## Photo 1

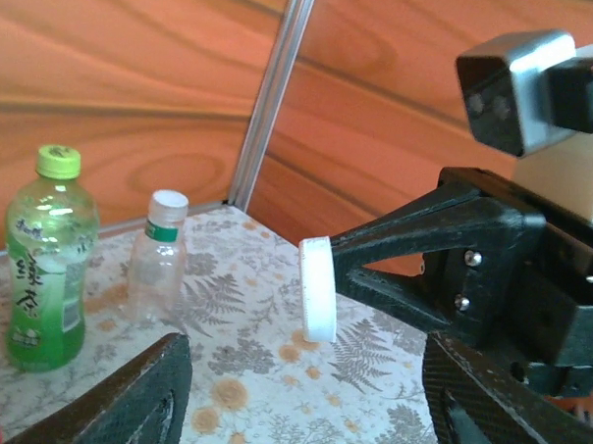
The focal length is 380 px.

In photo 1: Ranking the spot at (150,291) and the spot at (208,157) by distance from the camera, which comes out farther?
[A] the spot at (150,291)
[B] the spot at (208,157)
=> [B] the spot at (208,157)
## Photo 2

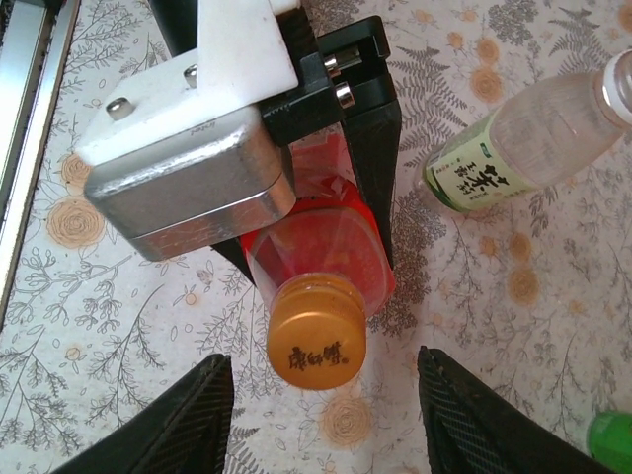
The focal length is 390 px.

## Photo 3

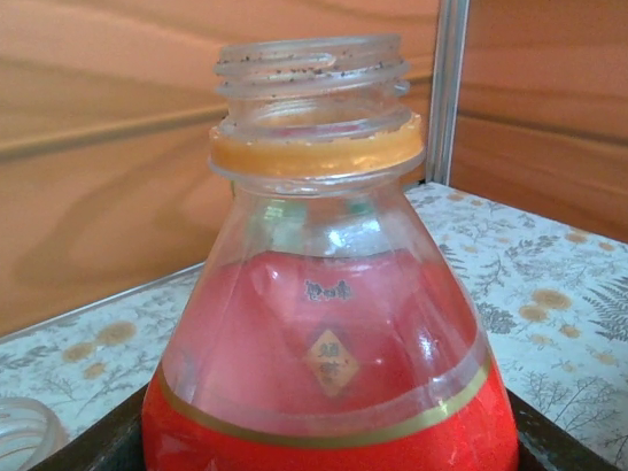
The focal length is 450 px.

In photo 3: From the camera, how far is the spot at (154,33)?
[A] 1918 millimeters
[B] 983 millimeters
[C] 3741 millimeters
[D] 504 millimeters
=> [D] 504 millimeters
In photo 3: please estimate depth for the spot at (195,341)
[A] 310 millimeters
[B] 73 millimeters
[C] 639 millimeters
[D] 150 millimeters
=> [B] 73 millimeters
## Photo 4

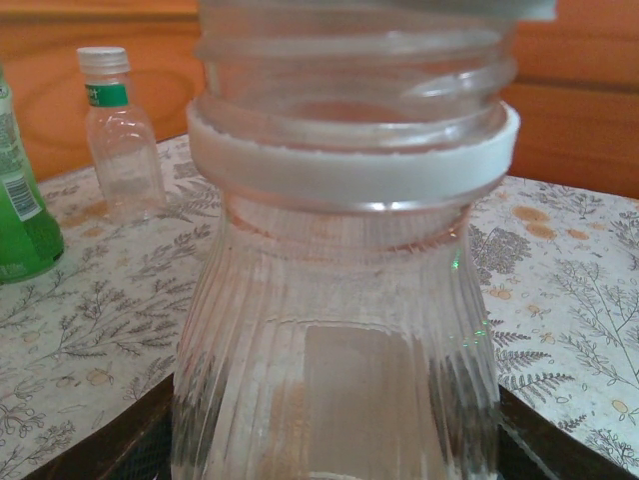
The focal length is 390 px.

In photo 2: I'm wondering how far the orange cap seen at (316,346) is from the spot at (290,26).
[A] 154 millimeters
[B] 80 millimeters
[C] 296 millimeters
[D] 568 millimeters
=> [B] 80 millimeters
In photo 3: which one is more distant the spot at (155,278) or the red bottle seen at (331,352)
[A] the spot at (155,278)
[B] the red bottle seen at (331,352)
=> [A] the spot at (155,278)
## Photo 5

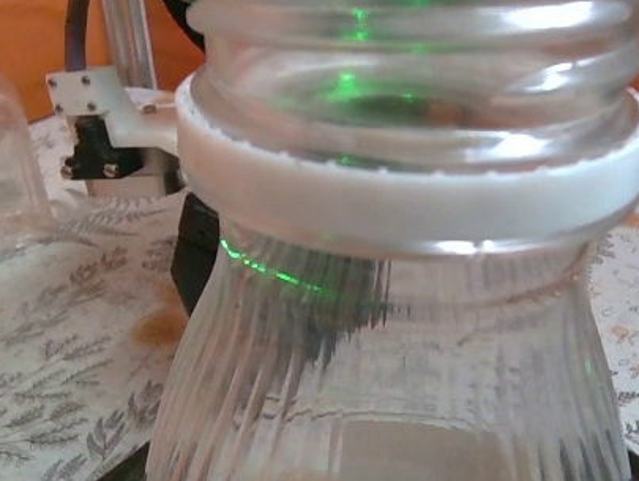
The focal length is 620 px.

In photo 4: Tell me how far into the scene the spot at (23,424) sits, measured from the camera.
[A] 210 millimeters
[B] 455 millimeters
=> [A] 210 millimeters
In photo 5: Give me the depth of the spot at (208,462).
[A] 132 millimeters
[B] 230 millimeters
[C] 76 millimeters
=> [C] 76 millimeters
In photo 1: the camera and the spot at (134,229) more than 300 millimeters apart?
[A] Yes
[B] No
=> [A] Yes
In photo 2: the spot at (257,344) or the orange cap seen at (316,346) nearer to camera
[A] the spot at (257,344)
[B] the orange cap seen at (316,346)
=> [B] the orange cap seen at (316,346)
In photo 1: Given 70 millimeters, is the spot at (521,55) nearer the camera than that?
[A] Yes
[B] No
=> [B] No
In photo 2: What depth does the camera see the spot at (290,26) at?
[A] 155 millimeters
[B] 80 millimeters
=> [B] 80 millimeters
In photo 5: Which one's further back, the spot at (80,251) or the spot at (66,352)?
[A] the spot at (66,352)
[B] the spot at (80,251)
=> [B] the spot at (80,251)
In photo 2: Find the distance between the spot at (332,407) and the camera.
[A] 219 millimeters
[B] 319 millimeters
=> [B] 319 millimeters
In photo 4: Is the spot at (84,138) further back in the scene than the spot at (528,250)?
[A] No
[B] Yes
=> [B] Yes
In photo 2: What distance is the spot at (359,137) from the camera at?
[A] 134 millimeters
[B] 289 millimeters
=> [A] 134 millimeters
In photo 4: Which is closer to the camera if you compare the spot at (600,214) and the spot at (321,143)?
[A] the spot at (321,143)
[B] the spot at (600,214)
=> [A] the spot at (321,143)
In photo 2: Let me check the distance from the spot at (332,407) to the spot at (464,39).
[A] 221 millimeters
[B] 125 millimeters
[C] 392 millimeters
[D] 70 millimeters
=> [C] 392 millimeters
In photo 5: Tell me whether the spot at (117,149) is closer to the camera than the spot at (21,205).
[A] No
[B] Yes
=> [B] Yes
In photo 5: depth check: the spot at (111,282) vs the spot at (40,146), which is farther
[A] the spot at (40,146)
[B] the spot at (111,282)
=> [A] the spot at (40,146)
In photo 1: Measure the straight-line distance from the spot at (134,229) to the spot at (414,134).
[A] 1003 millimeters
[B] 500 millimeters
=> [B] 500 millimeters
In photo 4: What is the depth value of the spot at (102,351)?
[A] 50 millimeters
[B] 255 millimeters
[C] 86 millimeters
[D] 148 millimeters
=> [B] 255 millimeters
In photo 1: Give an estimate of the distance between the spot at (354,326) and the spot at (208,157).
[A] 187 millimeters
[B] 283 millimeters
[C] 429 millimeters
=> [C] 429 millimeters
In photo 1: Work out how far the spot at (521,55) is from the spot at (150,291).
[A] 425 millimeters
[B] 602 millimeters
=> [A] 425 millimeters
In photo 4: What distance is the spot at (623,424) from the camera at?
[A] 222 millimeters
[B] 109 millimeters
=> [A] 222 millimeters
